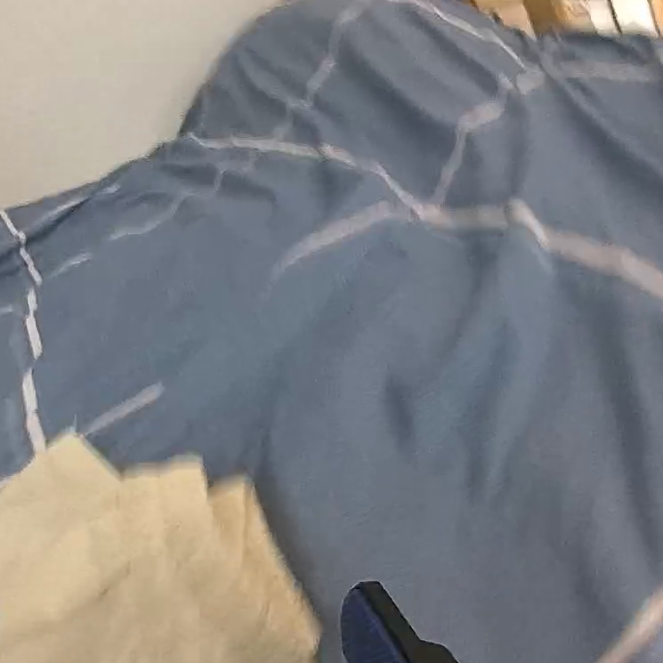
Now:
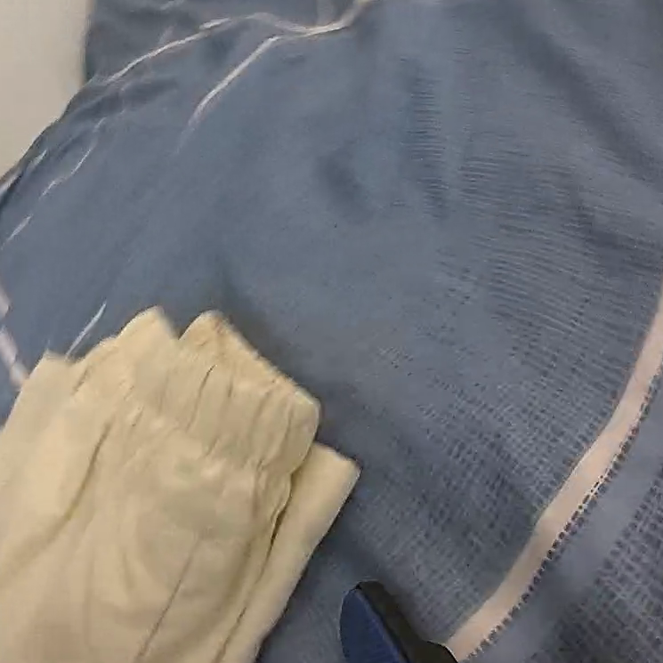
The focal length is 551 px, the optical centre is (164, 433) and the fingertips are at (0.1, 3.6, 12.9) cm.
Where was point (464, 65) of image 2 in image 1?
[550, 360]
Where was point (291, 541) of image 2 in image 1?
out of view
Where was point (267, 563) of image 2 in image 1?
out of view
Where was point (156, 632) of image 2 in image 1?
out of view
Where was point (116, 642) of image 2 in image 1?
out of view
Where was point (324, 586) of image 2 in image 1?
out of view
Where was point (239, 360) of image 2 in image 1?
[259, 563]
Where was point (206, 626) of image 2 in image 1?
out of view
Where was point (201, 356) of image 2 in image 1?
[236, 550]
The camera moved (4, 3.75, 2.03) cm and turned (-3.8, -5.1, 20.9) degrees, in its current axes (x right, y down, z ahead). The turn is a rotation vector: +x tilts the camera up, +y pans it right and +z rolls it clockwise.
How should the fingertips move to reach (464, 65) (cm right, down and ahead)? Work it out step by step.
Match in image 1: (550, 360)
Lens distortion: too large to triangulate
Depth by eye ≈ 15.2 cm
Right of the camera ≈ 11.5 cm
Down from the camera ≈ -14.1 cm
From the fingertips = (right, down, depth) - fingertips = (11.5, -14.1, 15.2) - (0.1, 3.6, 12.9) = (11.4, -17.7, 2.3) cm
Would closing now pinch that exact spot? no
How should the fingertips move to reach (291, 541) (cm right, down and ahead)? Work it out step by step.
Match in image 1: out of view, so can't triangulate
Depth by eye ≈ 12.9 cm
Right of the camera = (x - centre x) · depth / focal length = (291 - 164) · 12.9 / 551 = 3.0 cm
Down from the camera = (y - centre y) · depth / focal length = (541 - 433) · 12.9 / 551 = 2.5 cm
From the fingertips = (right, down, depth) - fingertips = (3.0, 2.5, 12.9) - (0.1, 3.6, 12.9) = (2.9, -1.1, 0.0) cm
Would closing now pinch that exact spot? maybe
